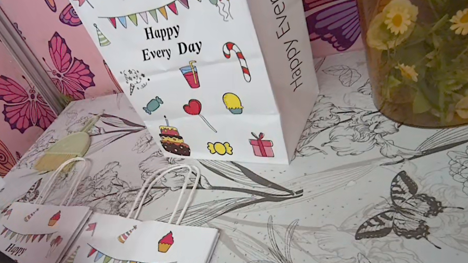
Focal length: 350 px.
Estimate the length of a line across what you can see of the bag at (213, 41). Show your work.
Physical size ≈ 24.6 cm
Opposite edges: (115, 77), (302, 10)
Apparent size = √((302 − 115)² + (77 − 10)²) = 199 px
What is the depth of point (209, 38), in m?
0.373
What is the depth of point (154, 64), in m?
0.435
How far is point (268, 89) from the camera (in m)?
0.385
